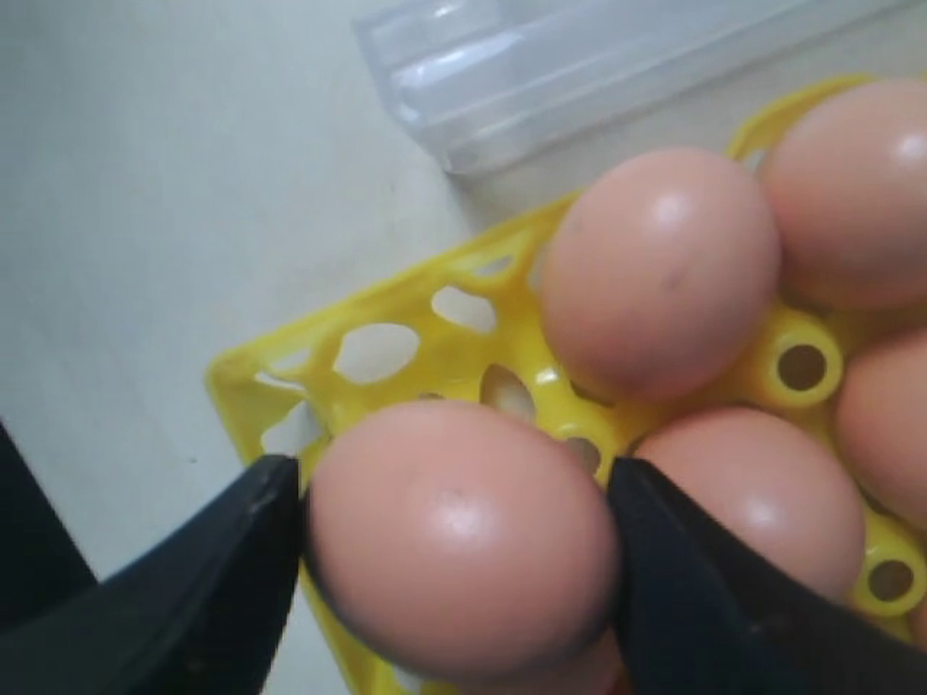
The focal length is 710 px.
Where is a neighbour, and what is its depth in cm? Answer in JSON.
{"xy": [661, 274], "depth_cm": 12.1}
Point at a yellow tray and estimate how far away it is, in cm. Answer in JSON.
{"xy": [248, 384], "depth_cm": 17.7}
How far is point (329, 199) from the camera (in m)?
0.194
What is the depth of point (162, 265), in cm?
20.1
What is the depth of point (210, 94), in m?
0.194
